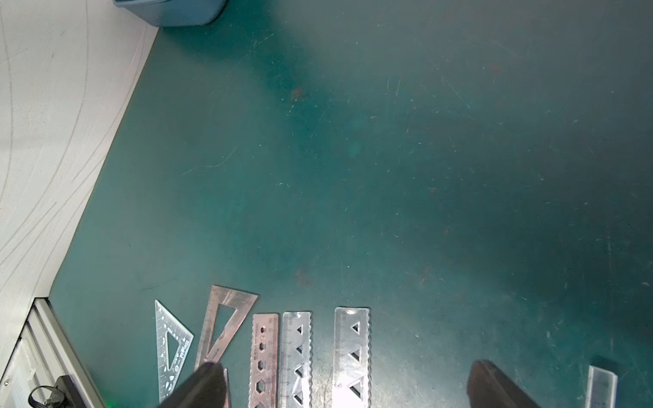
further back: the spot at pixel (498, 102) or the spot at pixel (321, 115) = spot at pixel (321, 115)
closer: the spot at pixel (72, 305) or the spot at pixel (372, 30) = spot at pixel (372, 30)
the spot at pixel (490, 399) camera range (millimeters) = 82
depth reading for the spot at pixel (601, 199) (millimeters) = 175
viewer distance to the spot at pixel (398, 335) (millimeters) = 211
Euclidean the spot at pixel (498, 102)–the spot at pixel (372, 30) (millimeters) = 149
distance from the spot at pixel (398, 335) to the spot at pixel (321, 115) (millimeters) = 212
